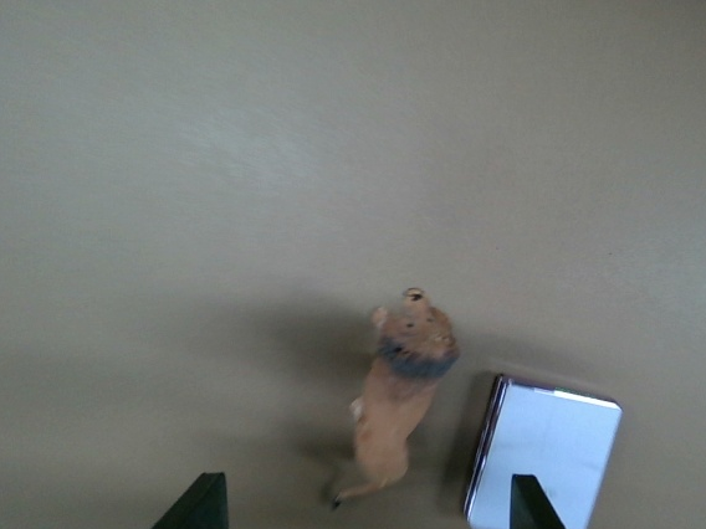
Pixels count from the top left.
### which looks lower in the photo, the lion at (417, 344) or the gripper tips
The gripper tips.

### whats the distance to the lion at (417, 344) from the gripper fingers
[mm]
About 57 mm.

